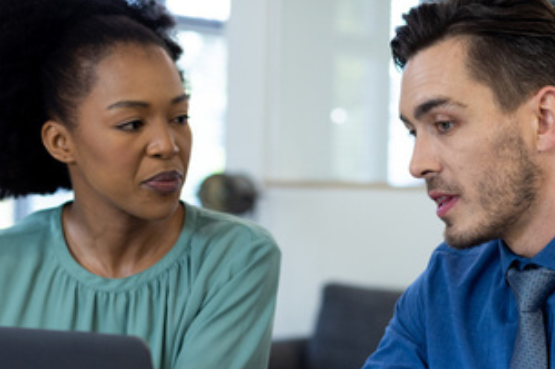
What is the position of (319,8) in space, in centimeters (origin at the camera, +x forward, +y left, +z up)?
(546, -18, 75)

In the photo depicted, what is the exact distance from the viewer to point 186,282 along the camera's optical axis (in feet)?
6.82

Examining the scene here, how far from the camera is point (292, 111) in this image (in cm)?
542

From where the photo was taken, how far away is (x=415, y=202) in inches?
196

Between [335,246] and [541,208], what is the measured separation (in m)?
3.51

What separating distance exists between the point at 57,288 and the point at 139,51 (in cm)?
42

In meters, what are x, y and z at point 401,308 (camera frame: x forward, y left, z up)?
(1.85, -0.18, -0.18)

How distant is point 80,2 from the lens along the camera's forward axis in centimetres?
235

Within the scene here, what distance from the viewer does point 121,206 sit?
213 cm

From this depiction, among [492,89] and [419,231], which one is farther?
[419,231]

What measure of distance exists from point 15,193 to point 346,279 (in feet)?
9.44

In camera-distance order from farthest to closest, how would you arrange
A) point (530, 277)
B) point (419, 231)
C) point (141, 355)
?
point (419, 231)
point (530, 277)
point (141, 355)

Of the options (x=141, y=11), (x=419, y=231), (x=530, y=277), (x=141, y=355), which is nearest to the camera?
(x=141, y=355)

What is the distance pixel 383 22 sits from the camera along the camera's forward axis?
5.67 metres

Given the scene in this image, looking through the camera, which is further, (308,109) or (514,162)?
(308,109)

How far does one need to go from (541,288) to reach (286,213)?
3.73 metres

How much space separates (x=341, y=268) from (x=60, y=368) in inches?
163

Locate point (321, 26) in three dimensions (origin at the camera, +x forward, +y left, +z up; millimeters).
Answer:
(5460, -186, 671)

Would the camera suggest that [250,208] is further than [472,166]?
Yes

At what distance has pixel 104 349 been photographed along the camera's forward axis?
1.10 m

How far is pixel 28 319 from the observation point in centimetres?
214

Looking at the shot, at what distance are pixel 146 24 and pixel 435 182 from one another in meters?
0.79

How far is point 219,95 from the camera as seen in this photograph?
741 centimetres
